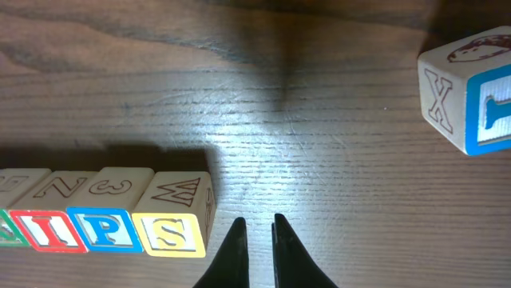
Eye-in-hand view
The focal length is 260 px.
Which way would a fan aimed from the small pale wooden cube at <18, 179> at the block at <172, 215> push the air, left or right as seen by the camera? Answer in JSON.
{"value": "right"}

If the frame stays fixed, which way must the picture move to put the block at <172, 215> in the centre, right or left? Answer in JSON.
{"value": "right"}

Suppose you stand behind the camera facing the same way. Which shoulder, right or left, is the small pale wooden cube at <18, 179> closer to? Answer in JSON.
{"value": "left"}

